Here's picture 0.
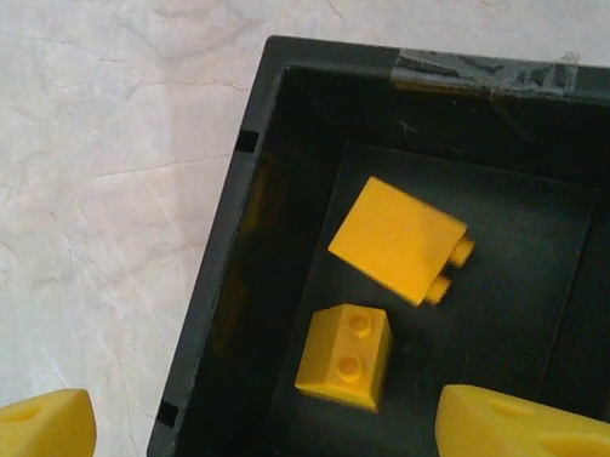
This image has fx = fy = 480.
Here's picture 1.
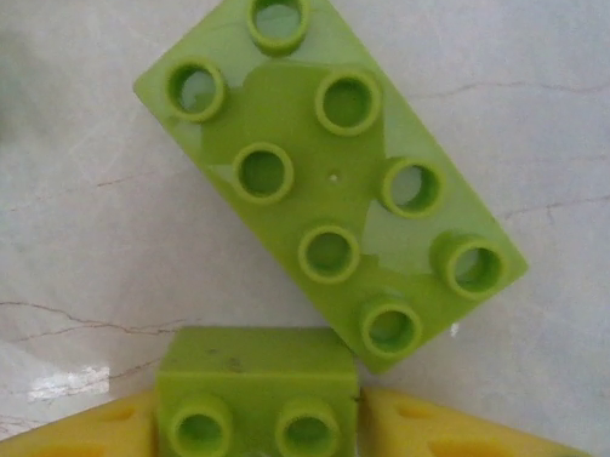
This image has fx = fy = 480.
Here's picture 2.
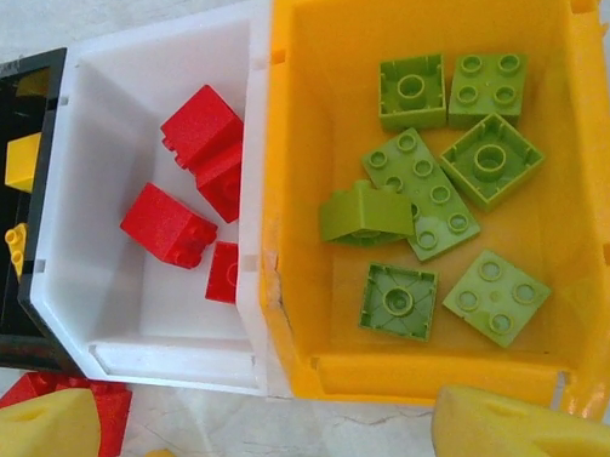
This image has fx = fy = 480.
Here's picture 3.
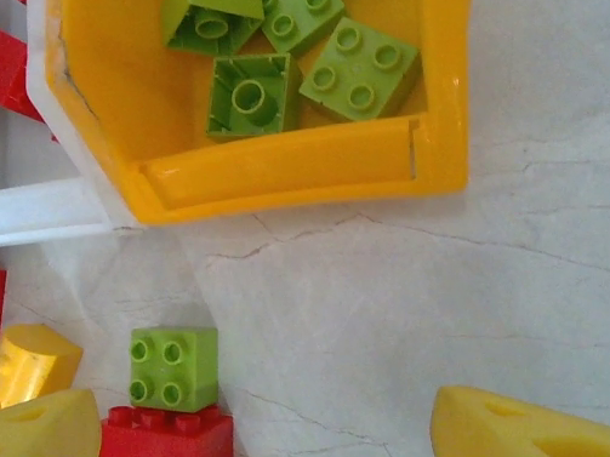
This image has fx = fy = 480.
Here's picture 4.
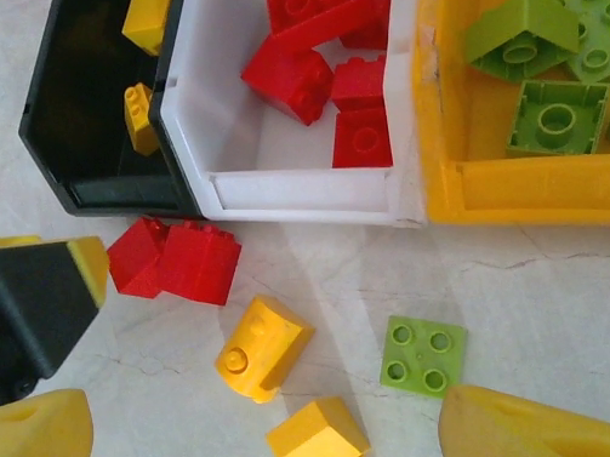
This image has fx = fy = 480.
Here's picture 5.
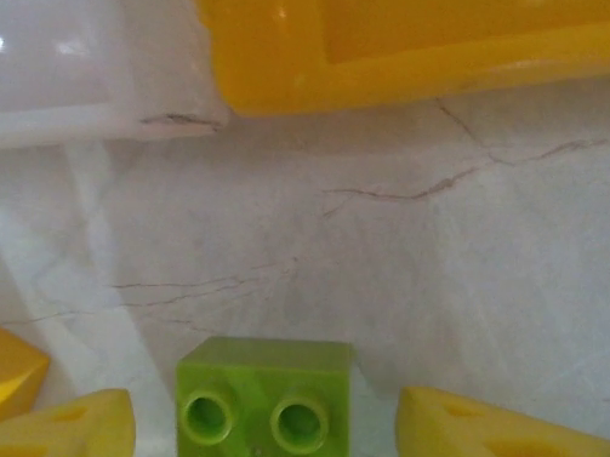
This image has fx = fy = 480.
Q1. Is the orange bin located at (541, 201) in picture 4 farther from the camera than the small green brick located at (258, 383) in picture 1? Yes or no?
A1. Yes

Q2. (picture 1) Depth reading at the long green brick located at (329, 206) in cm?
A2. 7.4 cm

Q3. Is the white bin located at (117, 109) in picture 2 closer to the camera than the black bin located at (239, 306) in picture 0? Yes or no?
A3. No

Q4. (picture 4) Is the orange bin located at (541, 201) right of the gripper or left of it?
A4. Right

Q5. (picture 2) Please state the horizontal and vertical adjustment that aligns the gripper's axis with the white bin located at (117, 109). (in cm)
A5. Left 8.5 cm, up 1.4 cm

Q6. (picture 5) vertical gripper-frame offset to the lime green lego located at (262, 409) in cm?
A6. Up 0.9 cm

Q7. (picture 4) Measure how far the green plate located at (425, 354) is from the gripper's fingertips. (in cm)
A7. 13.4 cm

